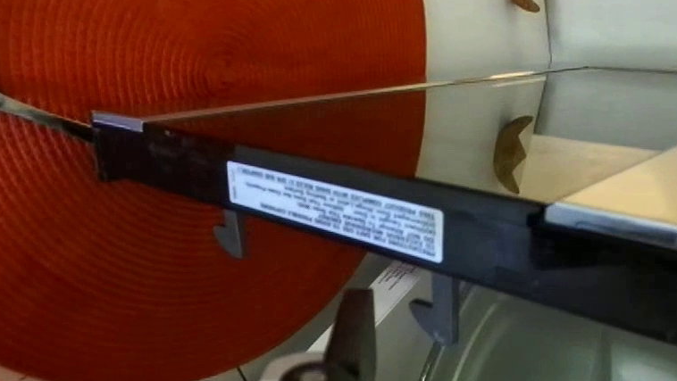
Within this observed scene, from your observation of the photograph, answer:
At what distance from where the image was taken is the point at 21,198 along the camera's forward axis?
32.5 centimetres

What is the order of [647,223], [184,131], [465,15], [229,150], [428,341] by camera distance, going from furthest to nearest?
[465,15] > [428,341] > [184,131] > [229,150] > [647,223]

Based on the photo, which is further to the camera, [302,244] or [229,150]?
[302,244]

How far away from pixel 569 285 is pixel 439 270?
0.041 metres

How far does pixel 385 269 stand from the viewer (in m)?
0.524

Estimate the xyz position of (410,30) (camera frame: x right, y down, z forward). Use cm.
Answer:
(5.5, -12.0, 49.8)

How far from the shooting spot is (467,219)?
17.7 cm

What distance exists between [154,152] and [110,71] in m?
0.082

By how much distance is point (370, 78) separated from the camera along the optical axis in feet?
1.564

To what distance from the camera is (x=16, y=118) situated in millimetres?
319

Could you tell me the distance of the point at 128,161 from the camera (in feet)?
0.985

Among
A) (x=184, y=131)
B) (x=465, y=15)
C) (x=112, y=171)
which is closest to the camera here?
(x=184, y=131)

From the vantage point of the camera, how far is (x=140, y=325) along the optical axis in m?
0.377

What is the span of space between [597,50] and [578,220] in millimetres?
531

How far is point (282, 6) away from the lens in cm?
41.0

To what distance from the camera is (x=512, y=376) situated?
57.5 cm

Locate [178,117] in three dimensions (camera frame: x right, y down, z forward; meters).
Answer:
(-0.074, -0.034, 0.323)

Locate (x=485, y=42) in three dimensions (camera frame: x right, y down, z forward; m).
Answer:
(0.130, -0.131, 0.575)

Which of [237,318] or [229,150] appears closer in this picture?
[229,150]

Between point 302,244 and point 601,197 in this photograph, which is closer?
point 601,197

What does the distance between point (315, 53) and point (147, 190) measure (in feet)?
0.464

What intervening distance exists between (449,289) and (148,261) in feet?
0.746
